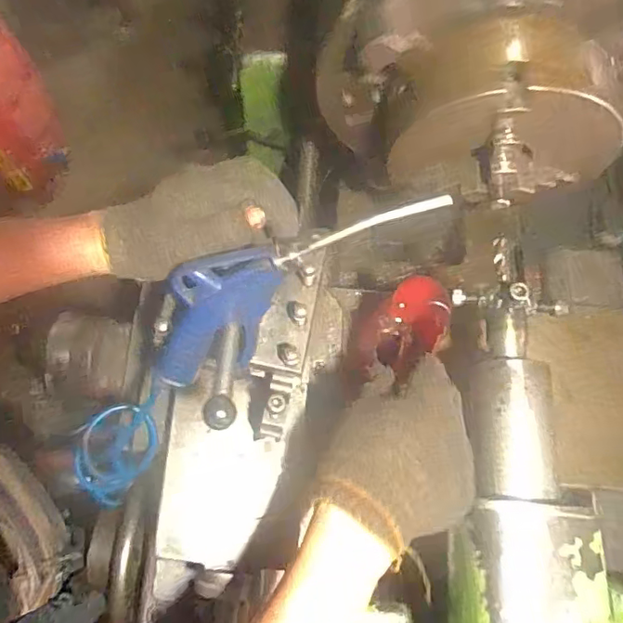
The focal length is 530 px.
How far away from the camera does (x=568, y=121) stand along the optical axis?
1.697ft

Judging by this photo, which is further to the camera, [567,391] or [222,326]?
[567,391]

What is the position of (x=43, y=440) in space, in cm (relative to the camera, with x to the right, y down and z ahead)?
(-34.5, 16.5, 67.2)

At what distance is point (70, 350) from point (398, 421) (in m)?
0.433

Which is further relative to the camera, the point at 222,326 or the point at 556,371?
the point at 556,371

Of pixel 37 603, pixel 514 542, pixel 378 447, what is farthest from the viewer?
pixel 37 603

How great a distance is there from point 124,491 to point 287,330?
0.416m

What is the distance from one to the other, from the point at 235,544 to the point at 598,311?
0.512 m

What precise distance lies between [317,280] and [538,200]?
1.264m

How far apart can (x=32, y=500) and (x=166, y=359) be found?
36.4 cm

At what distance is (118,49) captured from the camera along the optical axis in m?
1.865

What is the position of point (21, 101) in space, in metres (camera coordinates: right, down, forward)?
(-0.828, -0.599, 1.442)

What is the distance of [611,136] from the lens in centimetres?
53.1

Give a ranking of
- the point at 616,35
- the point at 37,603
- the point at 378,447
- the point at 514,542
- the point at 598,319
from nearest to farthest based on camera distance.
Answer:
the point at 378,447, the point at 514,542, the point at 616,35, the point at 37,603, the point at 598,319

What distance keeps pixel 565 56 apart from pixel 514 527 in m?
0.443

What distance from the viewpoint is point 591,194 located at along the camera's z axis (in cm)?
151.7

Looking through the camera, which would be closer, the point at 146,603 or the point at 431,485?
the point at 431,485

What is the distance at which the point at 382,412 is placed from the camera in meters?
0.411

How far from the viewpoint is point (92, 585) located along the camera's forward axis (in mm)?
693

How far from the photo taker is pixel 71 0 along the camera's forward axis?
1.752 meters

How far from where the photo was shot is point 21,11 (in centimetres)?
169.1

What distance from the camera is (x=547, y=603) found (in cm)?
41.9

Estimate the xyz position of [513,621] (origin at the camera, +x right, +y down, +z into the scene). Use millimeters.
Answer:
(146, 225, 415)
